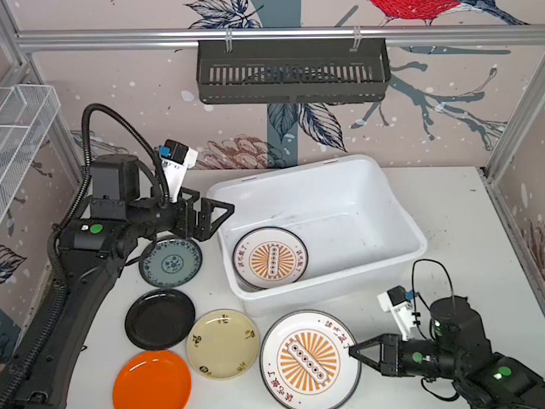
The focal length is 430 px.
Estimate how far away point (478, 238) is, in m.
1.09
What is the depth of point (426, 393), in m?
0.69
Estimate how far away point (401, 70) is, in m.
1.04
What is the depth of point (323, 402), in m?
0.73
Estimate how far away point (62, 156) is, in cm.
118.6
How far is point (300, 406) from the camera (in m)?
0.73
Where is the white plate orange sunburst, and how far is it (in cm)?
(260, 278), 100.3 cm
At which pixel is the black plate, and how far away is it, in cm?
(154, 320), 92.8 cm
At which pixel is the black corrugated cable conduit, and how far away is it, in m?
(26, 377), 0.421 m
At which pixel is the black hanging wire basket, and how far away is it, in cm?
(355, 71), 95.4 cm
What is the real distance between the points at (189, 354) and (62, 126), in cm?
68.6
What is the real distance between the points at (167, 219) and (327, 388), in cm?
39.9
